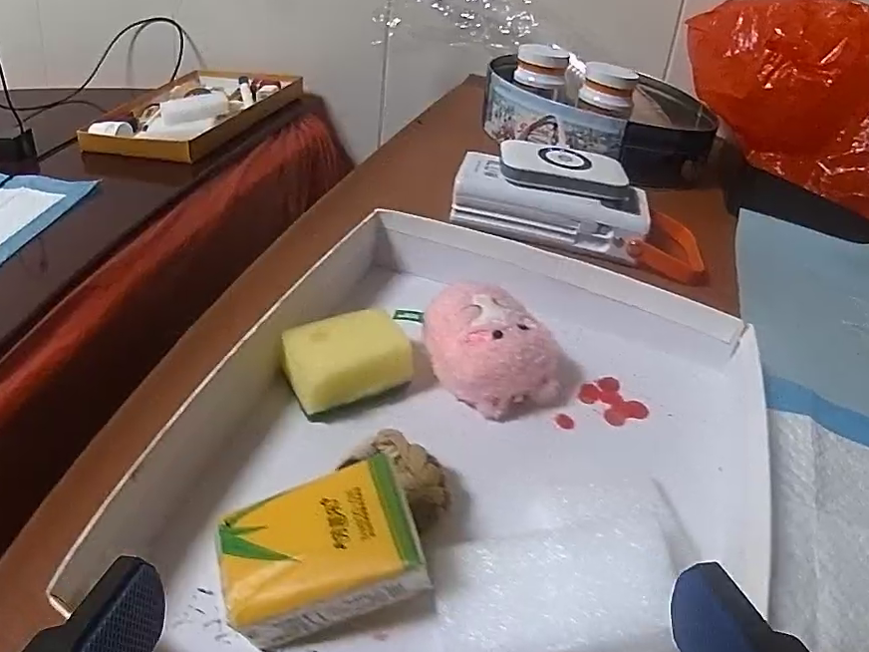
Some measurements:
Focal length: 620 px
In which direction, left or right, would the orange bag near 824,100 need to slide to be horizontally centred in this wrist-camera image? Left
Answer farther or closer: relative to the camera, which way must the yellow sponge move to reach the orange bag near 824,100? Farther
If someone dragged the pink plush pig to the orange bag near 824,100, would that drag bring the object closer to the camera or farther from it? Farther
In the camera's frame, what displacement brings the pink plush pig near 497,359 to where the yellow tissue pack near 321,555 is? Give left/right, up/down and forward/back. Left by 7.2 centimeters, down by 7.4 centimeters, back by 8.7 centimeters
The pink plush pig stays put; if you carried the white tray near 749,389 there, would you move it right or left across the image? Left
